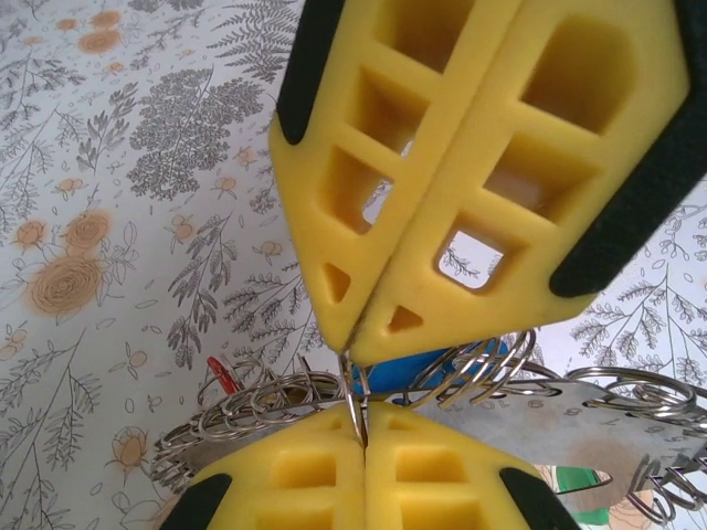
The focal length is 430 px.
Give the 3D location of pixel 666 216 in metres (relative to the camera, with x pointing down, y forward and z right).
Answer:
(-0.005, 0.047, 0.034)

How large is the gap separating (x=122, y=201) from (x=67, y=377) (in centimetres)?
12.8

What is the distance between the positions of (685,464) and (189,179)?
1.032 ft

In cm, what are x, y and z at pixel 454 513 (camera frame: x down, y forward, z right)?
(3.5, 6.0, 1.4)

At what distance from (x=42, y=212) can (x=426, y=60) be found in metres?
0.333

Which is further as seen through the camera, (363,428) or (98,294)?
(98,294)

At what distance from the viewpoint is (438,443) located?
72 millimetres

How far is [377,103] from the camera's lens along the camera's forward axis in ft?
0.204

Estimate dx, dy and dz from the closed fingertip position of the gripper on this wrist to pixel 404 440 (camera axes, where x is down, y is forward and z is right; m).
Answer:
(-0.004, -0.020, 0.006)

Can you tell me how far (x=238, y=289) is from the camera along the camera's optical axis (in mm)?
263

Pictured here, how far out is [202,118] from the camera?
1.150 feet

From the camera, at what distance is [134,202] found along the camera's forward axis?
304 millimetres

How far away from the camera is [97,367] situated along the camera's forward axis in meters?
0.239

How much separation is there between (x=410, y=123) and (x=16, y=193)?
1.176 ft

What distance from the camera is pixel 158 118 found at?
352 mm

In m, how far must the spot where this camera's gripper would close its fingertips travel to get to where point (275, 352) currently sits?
0.155

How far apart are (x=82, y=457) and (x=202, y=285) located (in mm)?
108

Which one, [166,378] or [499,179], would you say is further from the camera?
[166,378]

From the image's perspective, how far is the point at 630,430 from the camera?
0.382ft

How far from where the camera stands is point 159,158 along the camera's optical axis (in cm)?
32.7

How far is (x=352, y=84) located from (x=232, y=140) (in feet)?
1.001

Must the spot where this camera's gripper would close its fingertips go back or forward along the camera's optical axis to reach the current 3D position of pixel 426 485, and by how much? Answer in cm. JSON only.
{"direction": "back", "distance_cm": 3.3}

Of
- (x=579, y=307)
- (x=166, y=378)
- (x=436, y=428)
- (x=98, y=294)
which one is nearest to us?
(x=579, y=307)

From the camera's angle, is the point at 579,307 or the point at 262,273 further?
the point at 262,273

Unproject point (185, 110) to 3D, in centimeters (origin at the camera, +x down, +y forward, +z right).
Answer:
(-12.9, 35.6, -14.4)

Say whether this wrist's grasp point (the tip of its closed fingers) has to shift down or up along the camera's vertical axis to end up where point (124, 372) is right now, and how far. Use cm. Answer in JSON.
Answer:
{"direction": "down", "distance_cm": 2.5}

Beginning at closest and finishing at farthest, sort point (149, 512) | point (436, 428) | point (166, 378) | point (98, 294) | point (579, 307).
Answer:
point (579, 307), point (436, 428), point (149, 512), point (166, 378), point (98, 294)
